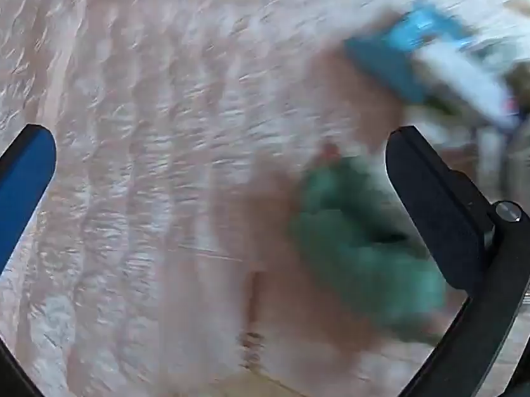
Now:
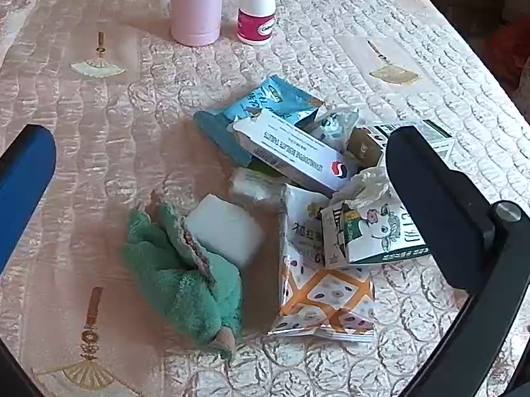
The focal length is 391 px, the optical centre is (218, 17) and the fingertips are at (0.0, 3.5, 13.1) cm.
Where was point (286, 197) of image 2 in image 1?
[478, 141]
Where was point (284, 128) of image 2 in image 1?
[459, 59]
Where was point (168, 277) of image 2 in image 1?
[368, 255]
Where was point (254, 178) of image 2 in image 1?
[429, 118]
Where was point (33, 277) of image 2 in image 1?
[164, 266]
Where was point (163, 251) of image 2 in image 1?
[354, 220]
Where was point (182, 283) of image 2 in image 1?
[387, 261]
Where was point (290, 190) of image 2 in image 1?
[478, 133]
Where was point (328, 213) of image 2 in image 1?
[520, 159]
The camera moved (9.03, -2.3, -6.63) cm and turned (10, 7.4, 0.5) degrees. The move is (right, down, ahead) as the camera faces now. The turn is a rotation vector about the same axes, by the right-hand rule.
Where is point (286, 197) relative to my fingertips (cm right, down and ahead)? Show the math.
Match in image 1: (478, 141)
Lens distortion: too large to triangulate
Depth by eye ≈ 25.9 cm
Right of the camera ≈ 4.9 cm
Down from the camera ≈ 13.1 cm
Offset = (right, down, depth) − fingertips = (4.9, 13.1, 25.9) − (0.0, 3.5, 13.1) = (4.9, 9.6, 12.8) cm
Between the fingers? no
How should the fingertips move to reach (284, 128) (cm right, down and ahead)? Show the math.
Match in image 1: (459, 59)
Lens distortion: too large to triangulate
Depth by eye ≈ 32.6 cm
Right of the camera ≈ 5.8 cm
Down from the camera ≈ 9.6 cm
Offset = (right, down, depth) − fingertips = (5.8, 9.6, 32.6) − (0.0, 3.5, 13.1) = (5.8, 6.1, 19.5) cm
Between the fingers? no
